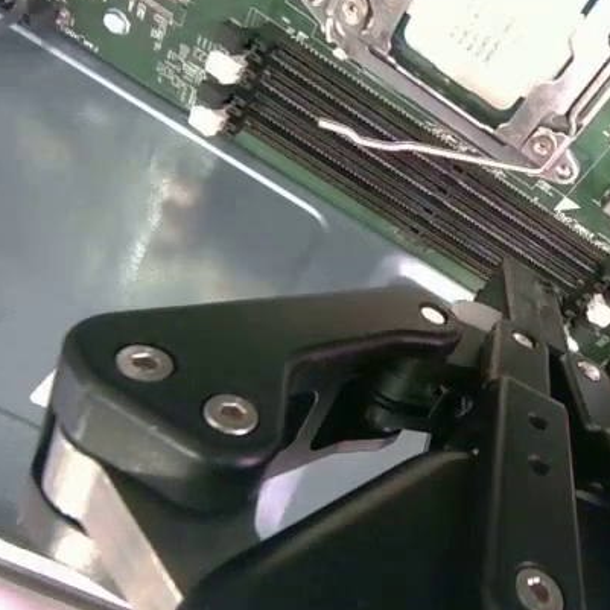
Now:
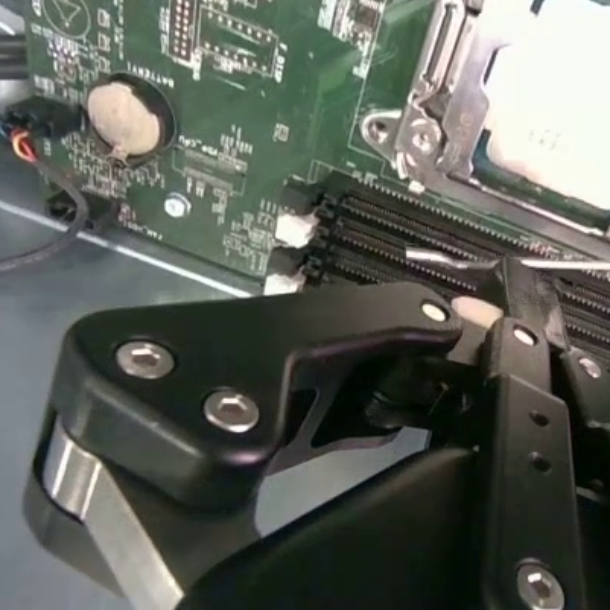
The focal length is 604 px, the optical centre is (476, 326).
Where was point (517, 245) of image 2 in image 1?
[422, 128]
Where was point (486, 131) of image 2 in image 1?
[406, 15]
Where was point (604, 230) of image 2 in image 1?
[494, 128]
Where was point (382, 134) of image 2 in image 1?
out of view
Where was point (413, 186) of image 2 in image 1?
[337, 52]
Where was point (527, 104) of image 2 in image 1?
out of view
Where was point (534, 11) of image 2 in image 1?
out of view
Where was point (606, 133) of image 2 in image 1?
[506, 40]
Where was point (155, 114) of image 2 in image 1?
out of view
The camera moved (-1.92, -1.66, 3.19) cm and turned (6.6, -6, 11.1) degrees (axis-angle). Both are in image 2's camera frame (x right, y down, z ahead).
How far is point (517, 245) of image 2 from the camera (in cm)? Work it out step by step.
In image 1: (422, 128)
Lens distortion: small
Corrected for the turn = (422, 128) rotated by (-6.6, 6, -11.1) degrees = (457, 211)
Shift in x = 457 - 517 = -60 px
Pixels from centre = 457 - 476 = -19 px
Depth = (focal length · move right - pixels from centre · move ahead) / shift = (604 · (-1.92) - (-19) · 3.19) / (-60) = (-1159.68 - (-60.61)) / (-60) = -1099.07 / (-60) = 18.3 cm
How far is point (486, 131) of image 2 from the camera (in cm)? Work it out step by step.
In image 1: (406, 15)
Lens distortion: small
Corrected for the turn = (406, 15) rotated by (-6.6, 6, -11.1) degrees = (423, 113)
Shift in x = 423 - 486 = -63 px
Pixels from centre = 423 - 476 = -53 px
Depth = (focal length · move right - pixels from centre · move ahead) / shift = (604 · (-1.92) - (-53) · 3.19) / (-63) = (-1159.68 - (-169.07)) / (-63) = -990.61 / (-63) = 15.7 cm
